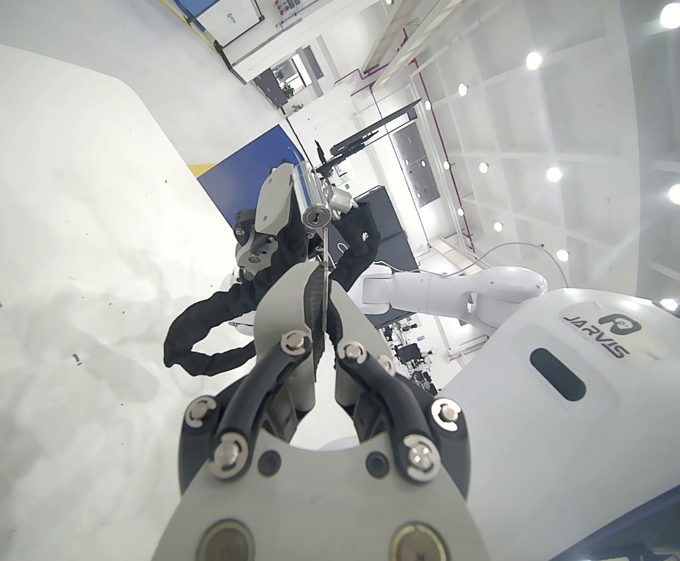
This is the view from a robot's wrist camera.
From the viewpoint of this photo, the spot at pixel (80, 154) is 0.339 m away.
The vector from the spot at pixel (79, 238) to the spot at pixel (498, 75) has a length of 5.330 m.
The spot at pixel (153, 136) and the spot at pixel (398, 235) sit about 3.893 m from each other.
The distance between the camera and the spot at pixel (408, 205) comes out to 6.561 m.
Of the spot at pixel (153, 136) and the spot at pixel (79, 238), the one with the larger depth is the spot at pixel (153, 136).
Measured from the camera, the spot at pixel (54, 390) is 0.203 m away.
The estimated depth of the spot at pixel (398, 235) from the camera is 4.073 m.
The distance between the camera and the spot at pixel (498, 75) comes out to 3.542 m.
